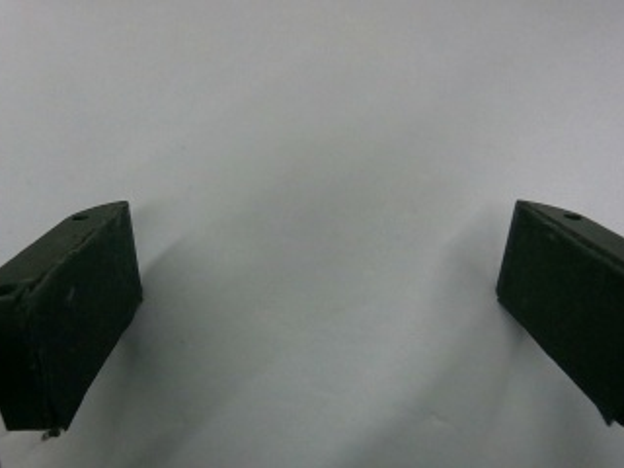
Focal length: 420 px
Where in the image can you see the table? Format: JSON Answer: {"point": [287, 117]}
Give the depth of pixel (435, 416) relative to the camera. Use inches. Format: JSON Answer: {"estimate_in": 3.6}
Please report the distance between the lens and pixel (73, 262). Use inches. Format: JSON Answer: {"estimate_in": 2.4}
